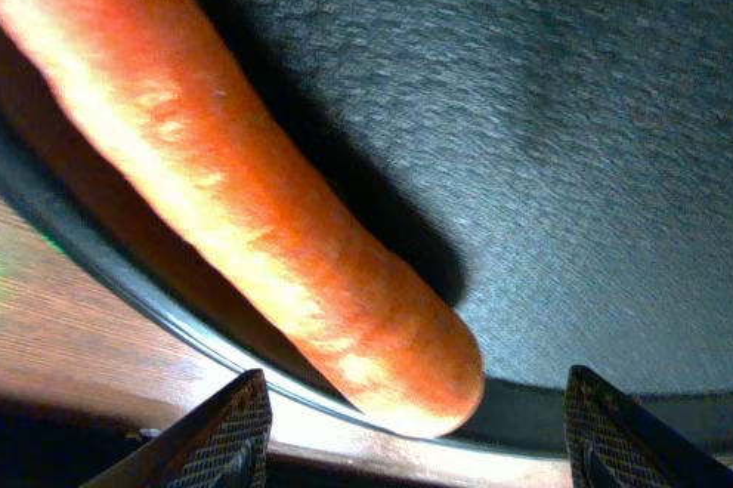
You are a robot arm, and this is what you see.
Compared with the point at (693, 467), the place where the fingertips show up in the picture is higher.
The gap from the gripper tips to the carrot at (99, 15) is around 8 cm.
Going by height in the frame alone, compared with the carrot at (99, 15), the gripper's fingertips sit lower.
